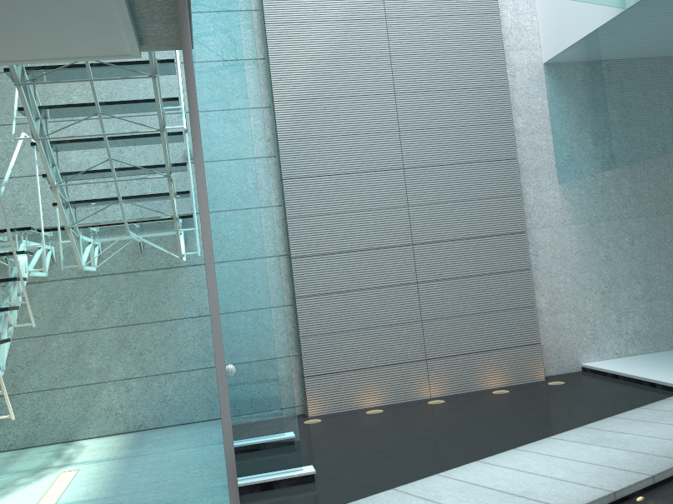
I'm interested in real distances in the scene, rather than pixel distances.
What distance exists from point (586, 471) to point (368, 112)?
135 inches

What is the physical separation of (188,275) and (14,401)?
1549 millimetres

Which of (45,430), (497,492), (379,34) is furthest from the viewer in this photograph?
(379,34)

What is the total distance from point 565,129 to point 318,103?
6.90 ft

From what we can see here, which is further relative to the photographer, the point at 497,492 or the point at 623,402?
the point at 623,402

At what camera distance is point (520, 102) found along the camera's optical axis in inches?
251

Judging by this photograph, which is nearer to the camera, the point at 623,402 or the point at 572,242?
the point at 623,402

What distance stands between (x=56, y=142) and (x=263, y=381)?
1771 millimetres

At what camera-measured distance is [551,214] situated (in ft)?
20.9

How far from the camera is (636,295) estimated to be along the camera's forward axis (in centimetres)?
649

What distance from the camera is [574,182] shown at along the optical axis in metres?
6.43

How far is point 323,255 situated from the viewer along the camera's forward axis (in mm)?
5835

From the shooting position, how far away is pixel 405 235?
5956 millimetres

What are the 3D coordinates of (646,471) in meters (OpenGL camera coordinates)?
(1.39, -0.98, -3.29)

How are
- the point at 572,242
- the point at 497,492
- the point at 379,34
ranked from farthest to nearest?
the point at 572,242, the point at 379,34, the point at 497,492

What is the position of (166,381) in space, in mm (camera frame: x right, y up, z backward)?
(-1307, -999, -5749)

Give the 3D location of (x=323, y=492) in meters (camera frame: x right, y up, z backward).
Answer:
(-0.07, -1.22, -3.78)

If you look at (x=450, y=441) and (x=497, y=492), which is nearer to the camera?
(x=497, y=492)

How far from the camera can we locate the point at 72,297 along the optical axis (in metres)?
5.66

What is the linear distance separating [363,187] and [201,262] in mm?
1413

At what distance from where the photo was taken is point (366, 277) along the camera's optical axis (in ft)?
19.3

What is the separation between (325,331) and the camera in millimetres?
5814

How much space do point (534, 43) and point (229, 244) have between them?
12.5 ft
